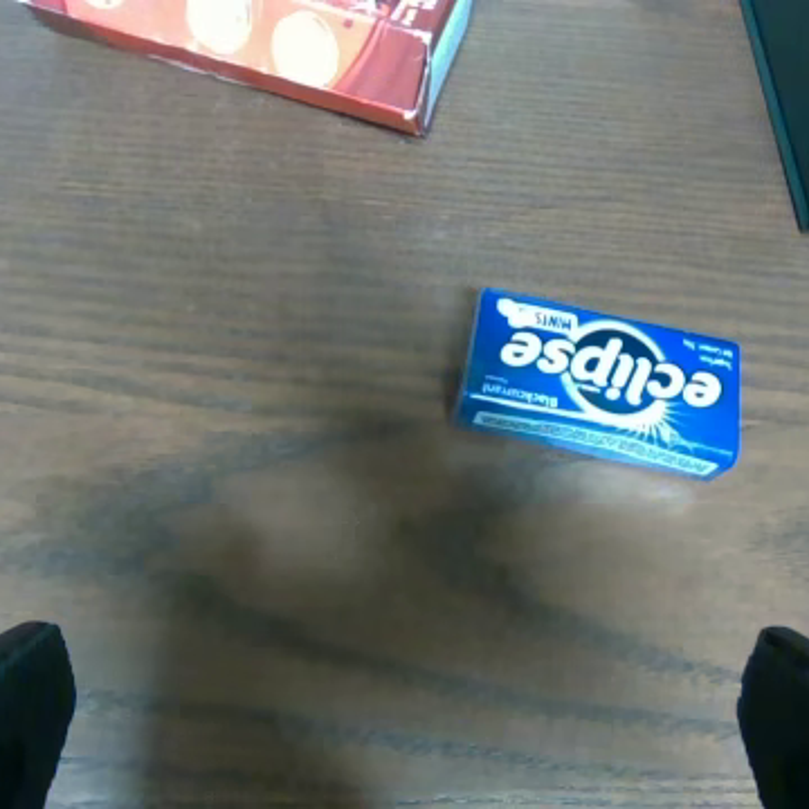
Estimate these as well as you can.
Vertical direction in the photo, the red snack box at (284, 41) to the blue Eclipse mint box at (598, 385): down.
Moving the blue Eclipse mint box at (598, 385) over to the red snack box at (284, 41) requires a horizontal shift in the frame to the left.
